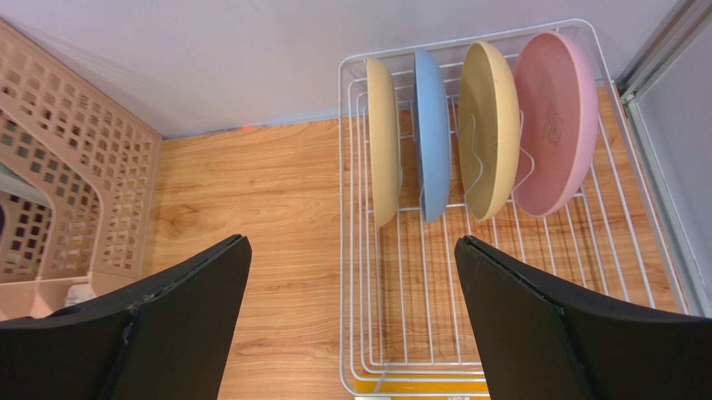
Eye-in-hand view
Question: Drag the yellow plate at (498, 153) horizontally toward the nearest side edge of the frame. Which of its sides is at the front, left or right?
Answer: Right

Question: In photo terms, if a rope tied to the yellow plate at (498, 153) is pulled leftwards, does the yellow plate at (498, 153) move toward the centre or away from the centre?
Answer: Toward the centre

